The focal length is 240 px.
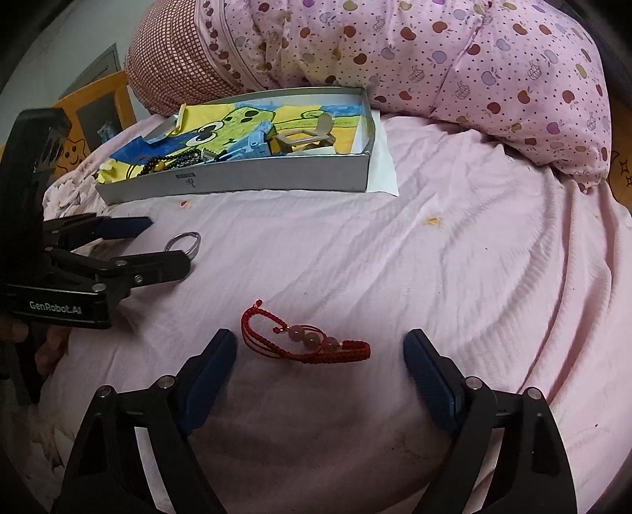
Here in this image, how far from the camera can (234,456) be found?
0.075 metres

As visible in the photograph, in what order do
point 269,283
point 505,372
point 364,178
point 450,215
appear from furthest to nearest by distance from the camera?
point 364,178 → point 450,215 → point 269,283 → point 505,372

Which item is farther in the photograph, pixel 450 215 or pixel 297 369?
pixel 450 215

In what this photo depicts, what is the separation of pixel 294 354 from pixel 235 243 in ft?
0.289

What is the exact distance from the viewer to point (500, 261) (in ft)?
0.413

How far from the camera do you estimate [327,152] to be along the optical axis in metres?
0.169

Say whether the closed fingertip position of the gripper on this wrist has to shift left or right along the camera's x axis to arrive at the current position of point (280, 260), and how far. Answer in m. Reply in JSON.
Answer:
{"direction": "left", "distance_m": 0.024}

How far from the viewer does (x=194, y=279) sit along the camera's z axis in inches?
5.49

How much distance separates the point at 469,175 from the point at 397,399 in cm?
22.1

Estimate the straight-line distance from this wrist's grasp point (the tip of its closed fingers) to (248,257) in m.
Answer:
0.064

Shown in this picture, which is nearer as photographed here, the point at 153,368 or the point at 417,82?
the point at 153,368

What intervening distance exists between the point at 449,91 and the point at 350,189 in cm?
22.3

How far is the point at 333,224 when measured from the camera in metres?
0.162

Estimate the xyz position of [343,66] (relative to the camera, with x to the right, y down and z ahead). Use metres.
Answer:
(0.037, -0.288, 0.261)

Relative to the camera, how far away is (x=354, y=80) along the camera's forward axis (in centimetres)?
28.0

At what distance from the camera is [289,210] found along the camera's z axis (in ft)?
0.576

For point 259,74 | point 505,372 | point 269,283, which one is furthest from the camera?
point 259,74

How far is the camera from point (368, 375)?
0.320 feet

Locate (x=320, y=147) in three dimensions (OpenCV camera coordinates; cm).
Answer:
(0.2, -9.5, 17.7)

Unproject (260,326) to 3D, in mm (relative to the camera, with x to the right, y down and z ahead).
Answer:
(-29, 30, 117)

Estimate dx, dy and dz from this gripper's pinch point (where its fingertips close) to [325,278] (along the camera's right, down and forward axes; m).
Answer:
(0.003, -0.030, 0.005)

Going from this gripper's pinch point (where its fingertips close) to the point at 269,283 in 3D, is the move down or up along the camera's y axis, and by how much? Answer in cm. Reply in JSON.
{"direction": "up", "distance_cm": 2.7}

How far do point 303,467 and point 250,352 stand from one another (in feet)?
0.195

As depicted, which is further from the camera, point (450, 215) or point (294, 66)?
point (294, 66)

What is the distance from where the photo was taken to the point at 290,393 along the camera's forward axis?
0.311ft

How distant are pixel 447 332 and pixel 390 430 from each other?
5.5cm

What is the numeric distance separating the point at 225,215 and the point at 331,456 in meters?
0.174
